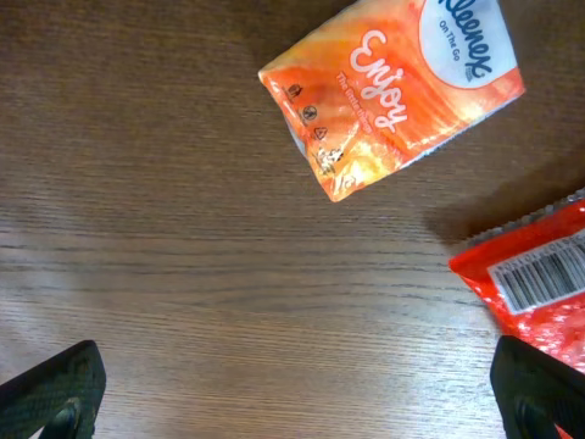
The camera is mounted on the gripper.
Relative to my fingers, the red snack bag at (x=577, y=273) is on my right.
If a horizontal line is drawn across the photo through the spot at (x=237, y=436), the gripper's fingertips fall above it.
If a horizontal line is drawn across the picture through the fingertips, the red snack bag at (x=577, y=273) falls above it.
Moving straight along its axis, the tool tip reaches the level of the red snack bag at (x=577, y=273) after 0.057 m.
